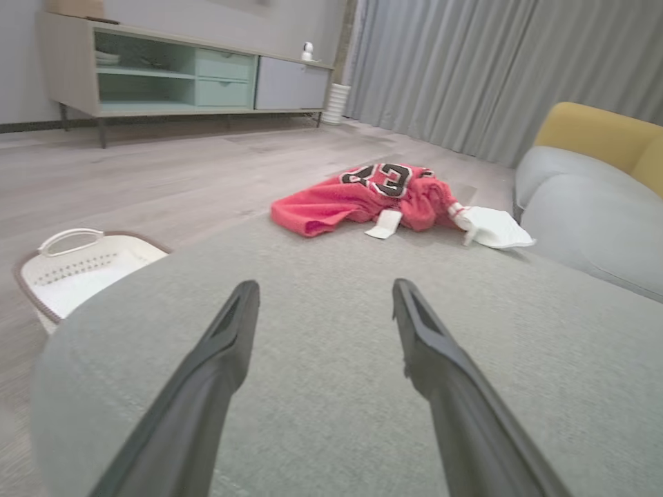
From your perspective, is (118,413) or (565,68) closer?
(118,413)

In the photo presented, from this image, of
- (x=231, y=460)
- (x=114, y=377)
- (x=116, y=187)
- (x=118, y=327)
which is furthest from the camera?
(x=116, y=187)

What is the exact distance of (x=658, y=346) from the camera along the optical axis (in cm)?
30.4

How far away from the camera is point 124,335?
23.4 centimetres

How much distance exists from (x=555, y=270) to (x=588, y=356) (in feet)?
0.589

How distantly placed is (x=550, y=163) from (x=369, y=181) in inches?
66.91

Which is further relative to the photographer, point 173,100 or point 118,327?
point 173,100

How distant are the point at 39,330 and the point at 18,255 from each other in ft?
0.983

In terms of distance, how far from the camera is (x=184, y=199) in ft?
4.121

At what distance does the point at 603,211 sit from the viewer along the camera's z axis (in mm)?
877

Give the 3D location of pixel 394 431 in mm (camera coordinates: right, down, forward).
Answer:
(38, 111, 198)

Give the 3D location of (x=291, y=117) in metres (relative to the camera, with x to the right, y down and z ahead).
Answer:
(-0.376, -1.252, 3.261)

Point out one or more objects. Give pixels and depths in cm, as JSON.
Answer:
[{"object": "basket", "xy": [55, 266], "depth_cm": 65.1}, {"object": "garment", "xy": [366, 196], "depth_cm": 43.2}]

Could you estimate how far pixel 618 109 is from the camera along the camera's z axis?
2.905m

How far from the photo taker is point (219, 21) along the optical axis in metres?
2.165

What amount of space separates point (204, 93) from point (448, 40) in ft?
8.613

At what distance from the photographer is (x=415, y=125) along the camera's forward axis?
3.722 meters

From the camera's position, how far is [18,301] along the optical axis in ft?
2.236
